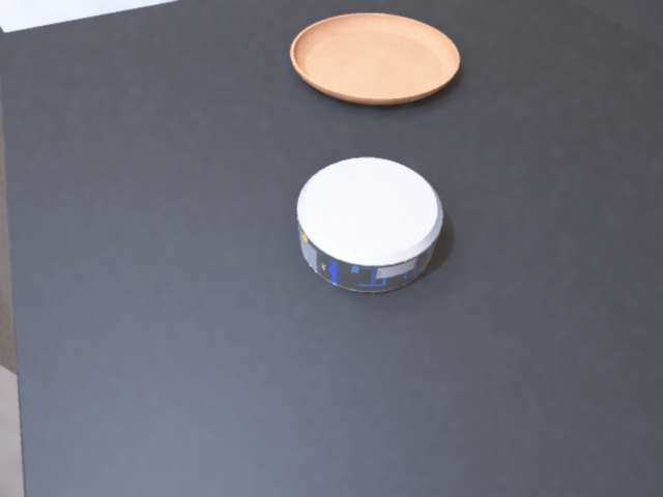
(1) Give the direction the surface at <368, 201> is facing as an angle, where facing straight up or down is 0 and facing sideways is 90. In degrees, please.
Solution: 0°
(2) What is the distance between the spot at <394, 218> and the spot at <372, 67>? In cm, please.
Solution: 22cm
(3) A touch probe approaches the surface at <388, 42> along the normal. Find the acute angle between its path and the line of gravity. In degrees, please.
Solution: 0°
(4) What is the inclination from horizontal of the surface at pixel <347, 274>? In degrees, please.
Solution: 90°
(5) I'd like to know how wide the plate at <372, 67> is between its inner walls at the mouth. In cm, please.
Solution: 15cm
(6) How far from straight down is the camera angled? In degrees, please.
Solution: 38°
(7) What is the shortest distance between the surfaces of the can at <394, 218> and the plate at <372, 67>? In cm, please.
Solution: 9cm
